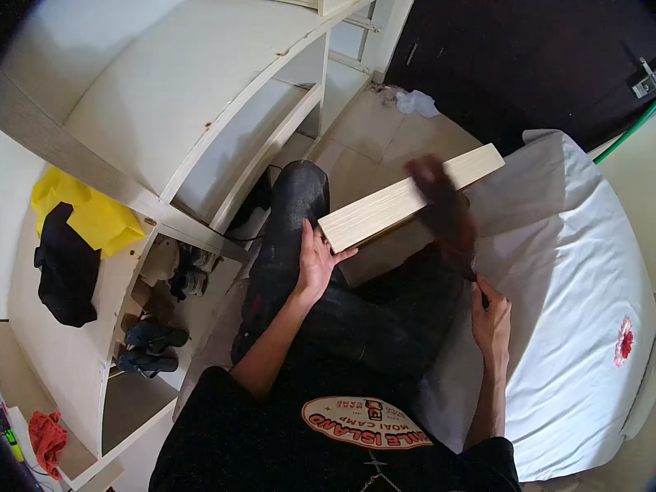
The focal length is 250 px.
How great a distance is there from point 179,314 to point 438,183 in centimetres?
84.0

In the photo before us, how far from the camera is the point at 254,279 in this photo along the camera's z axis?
441 mm

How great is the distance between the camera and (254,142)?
567 millimetres

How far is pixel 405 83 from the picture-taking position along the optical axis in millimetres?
1019

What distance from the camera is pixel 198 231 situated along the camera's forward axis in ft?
1.43

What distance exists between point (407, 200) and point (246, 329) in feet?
1.21

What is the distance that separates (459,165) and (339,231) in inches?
11.32

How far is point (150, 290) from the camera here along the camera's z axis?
0.65 metres

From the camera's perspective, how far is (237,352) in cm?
41.5

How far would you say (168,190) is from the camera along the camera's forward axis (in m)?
0.29

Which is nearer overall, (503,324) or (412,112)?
(503,324)

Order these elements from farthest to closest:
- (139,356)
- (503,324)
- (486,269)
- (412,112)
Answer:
(412,112) > (139,356) > (486,269) > (503,324)

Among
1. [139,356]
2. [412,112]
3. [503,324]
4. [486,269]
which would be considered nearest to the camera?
[503,324]

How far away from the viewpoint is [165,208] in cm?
30.8

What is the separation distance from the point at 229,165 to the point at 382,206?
377 mm

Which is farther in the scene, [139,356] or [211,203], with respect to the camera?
[139,356]

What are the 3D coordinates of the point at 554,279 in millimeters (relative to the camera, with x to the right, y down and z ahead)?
(449, 68, 348)

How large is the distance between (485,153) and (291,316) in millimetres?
527

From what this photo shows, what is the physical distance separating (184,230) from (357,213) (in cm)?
30.2

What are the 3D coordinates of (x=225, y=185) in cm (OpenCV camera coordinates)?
(-24.5, -14.2, 55.5)

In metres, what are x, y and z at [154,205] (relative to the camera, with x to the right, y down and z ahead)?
(-0.238, -0.054, 0.283)

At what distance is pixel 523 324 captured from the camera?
0.36m
